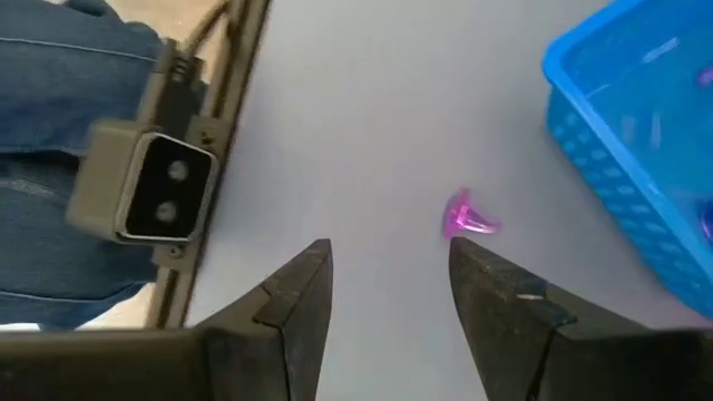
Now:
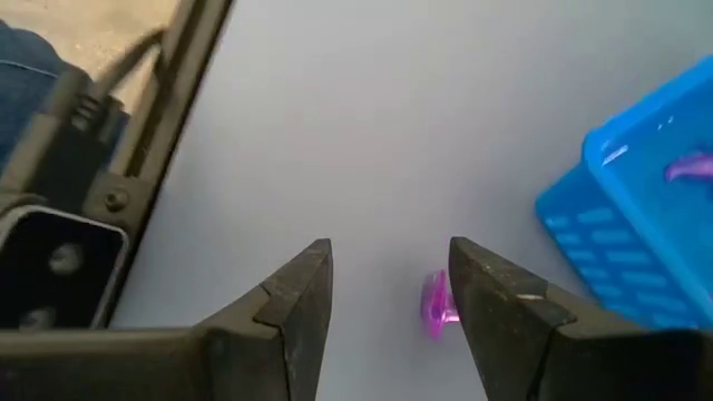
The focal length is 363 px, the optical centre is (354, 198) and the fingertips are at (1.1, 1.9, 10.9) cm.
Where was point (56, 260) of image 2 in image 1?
[172, 171]
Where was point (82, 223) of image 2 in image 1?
[187, 147]
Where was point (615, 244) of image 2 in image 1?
[606, 163]
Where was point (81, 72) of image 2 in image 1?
[175, 43]
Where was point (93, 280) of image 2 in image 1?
[196, 188]
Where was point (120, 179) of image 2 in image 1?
[208, 120]
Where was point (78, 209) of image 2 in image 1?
[183, 139]
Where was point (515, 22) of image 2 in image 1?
out of view
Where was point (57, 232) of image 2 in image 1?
[172, 152]
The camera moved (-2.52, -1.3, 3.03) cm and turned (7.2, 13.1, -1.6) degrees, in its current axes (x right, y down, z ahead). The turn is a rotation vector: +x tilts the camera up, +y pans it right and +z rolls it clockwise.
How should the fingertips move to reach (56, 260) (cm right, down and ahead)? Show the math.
In image 1: (172, 171)
Lens distortion: small
Without the rotation = (172, 171) rotated by (-7.2, -13.1, 1.6) degrees = (53, 209)
Parallax in y = 209 − 260 = -51 px
Pixels from centre = 209 − 198 = 11 px
Depth = (focal length × move down − pixels from centre × move ahead) ÷ parallax = (363 × (-1.3) − 11 × 3.03) ÷ (-51) = (-471.9 − 33.33) ÷ (-51) = -505.23 ÷ (-51) = 9.9 cm
Right of the camera ≈ -8.3 cm
Down from the camera ≈ 1.7 cm
Offset = (right, down, depth) − fingertips = (-8.3, 1.7, 9.9) − (1.1, 1.9, 10.9) = (-9.4, -0.2, -1.0) cm
Would closing now pinch that exact spot? no
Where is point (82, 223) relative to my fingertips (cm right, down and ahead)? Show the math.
In image 1: (187, 147)
Lens distortion: small
Without the rotation = (187, 147) rotated by (-7.2, -13.1, 1.6) degrees = (76, 183)
Parallax in y = 183 − 223 = -40 px
Pixels from centre = 183 − 198 = -15 px
Depth = (focal length × move down − pixels from centre × move ahead) ÷ parallax = (363 × (-1.3) − (-15) × 3.03) ÷ (-40) = (-471.9 − (-45.45)) ÷ (-40) = -426.45 ÷ (-40) = 10.7 cm
Right of the camera = (x − centre x) × depth ÷ focal length = (82 − 354) × 10.7 ÷ 363 = -8.0 cm
Down from the camera = (y − centre y) × depth ÷ focal length = (223 − 198) × 10.7 ÷ 363 = 0.7 cm
Offset = (right, down, depth) − fingertips = (-8.0, 0.7, 10.7) − (1.1, 1.9, 10.9) = (-9.1, -1.2, -0.2) cm
Would closing now pinch that exact spot? no
